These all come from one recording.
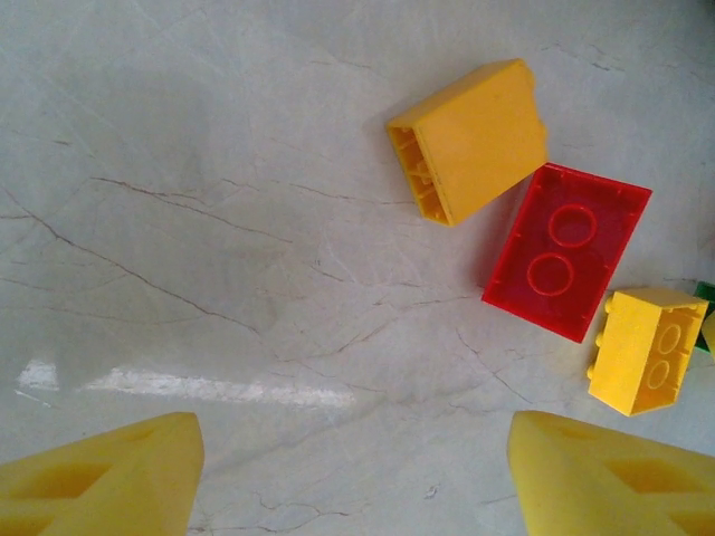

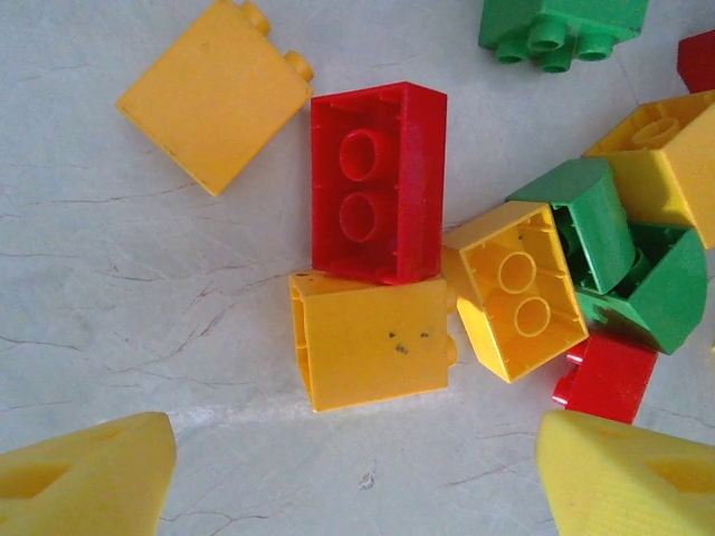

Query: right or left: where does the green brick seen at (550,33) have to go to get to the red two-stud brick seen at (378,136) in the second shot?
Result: left
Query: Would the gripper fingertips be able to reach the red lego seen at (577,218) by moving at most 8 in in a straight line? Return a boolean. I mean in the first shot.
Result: true
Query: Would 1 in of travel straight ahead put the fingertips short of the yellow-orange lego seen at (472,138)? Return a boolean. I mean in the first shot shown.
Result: true
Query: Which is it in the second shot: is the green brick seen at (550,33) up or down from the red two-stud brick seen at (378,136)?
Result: up
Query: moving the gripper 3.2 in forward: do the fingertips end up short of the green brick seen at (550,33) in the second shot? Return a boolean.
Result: false
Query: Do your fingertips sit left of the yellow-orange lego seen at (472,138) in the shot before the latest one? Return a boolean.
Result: true
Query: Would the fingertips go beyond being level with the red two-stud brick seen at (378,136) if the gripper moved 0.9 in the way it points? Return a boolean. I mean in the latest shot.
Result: false
